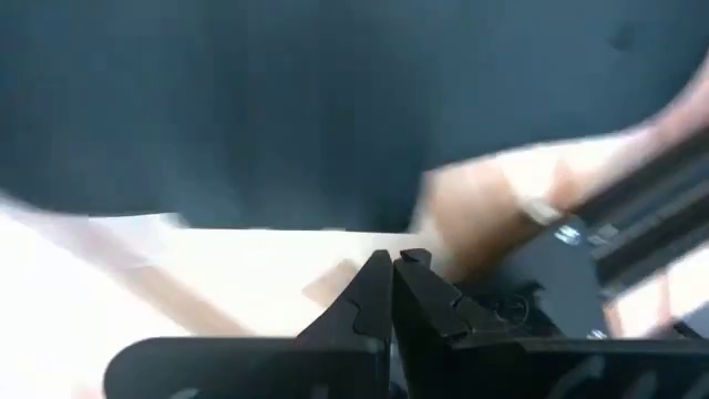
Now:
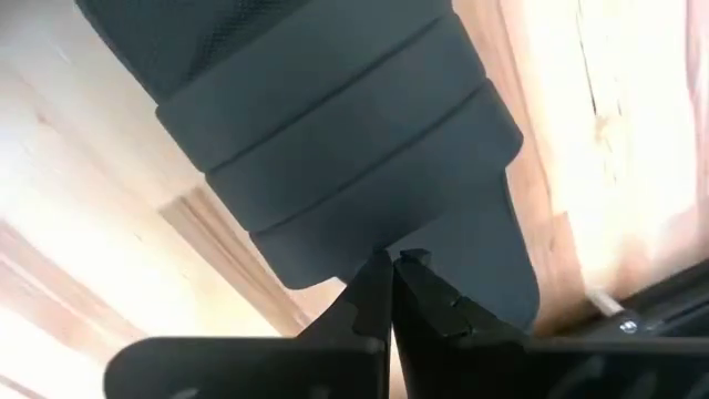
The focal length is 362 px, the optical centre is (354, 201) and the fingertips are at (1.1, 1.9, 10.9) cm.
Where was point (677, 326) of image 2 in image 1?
[633, 239]
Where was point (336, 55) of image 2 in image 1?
out of view
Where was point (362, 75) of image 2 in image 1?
out of view
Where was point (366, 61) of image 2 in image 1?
out of view
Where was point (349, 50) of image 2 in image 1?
out of view
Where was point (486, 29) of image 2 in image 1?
out of view
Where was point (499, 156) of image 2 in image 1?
out of view
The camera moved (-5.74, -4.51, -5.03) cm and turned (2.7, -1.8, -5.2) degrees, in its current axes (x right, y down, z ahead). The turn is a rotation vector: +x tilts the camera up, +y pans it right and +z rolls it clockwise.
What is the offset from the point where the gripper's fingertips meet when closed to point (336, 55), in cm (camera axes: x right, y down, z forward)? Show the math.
Same point in image 1: out of view, so can't triangulate
Depth by eye ≈ 11.2 cm
Right of the camera = (x - centre x) × depth / focal length = (336 - 354) × 11.2 / 362 = -0.6 cm
Down from the camera = (y - centre y) × depth / focal length = (55 - 201) × 11.2 / 362 = -4.5 cm
From the fingertips = (right, down, depth) - fingertips = (-0.6, -4.5, 11.2) - (1.1, 1.9, 10.9) = (-1.7, -6.4, 0.3) cm
If I closed now, would that point be between the fingertips? no
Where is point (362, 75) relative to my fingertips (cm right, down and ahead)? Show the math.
Same point in image 1: out of view, so can't triangulate
Depth by eye ≈ 11.4 cm
Right of the camera = (x - centre x) × depth / focal length = (362 - 354) × 11.4 / 362 = 0.3 cm
Down from the camera = (y - centre y) × depth / focal length = (75 - 201) × 11.4 / 362 = -4.0 cm
From the fingertips = (right, down, depth) - fingertips = (0.3, -4.0, 11.4) - (1.1, 1.9, 10.9) = (-0.8, -5.9, 0.5) cm
If I closed now, would that point be between the fingertips? no
